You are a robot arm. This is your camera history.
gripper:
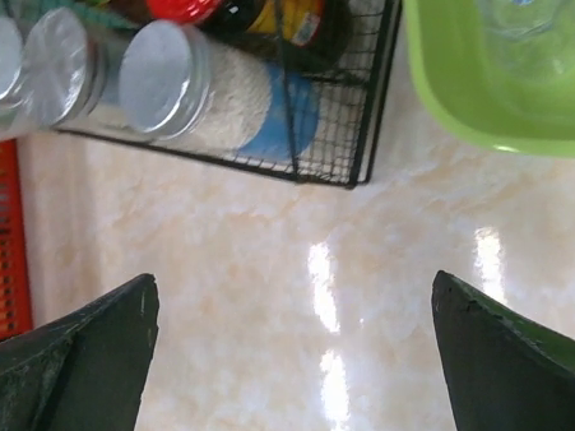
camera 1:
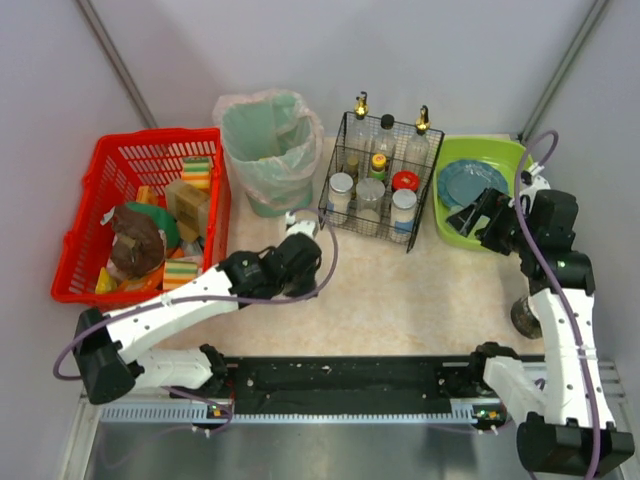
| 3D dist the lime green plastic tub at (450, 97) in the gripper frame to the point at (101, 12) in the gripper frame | 23.2 cm |
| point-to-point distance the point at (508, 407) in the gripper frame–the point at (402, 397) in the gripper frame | 30.3 cm |
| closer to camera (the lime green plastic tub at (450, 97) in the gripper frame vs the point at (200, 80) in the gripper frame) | the point at (200, 80) in the gripper frame |
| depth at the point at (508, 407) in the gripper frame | 9.3 cm |
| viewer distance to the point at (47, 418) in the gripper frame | 8.5 cm |
